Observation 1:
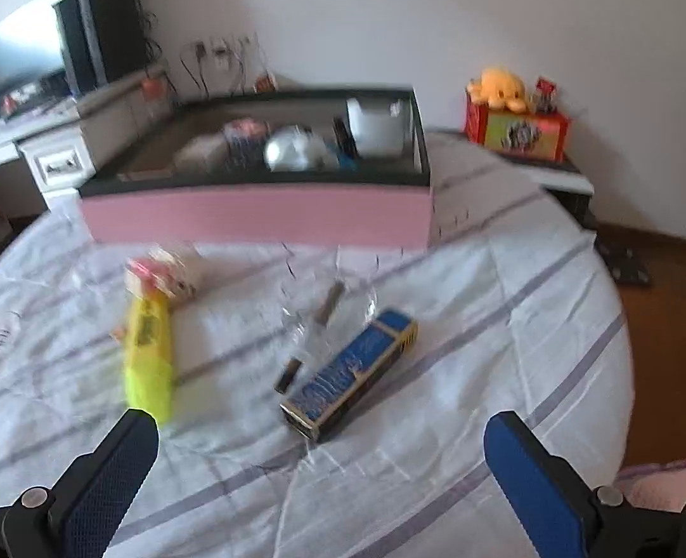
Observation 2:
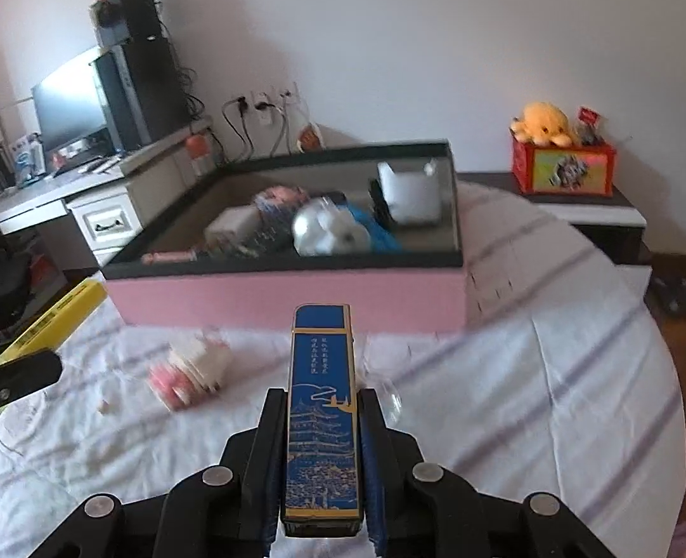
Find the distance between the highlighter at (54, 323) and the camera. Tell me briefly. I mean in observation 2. It's about 6.2 inches away.
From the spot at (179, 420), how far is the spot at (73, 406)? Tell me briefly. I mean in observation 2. 3.9 inches
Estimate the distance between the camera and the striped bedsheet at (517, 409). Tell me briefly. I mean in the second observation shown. Roughly 7.0 inches.
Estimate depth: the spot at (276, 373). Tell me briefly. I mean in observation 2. It's roughly 9.1 inches from the lens.
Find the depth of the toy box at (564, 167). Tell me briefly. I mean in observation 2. 40.1 inches from the camera.
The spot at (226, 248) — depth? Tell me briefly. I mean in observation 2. Approximately 14.3 inches.
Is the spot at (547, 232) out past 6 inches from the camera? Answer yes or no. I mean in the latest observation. yes
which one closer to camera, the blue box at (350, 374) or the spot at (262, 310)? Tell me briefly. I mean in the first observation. The blue box at (350, 374).
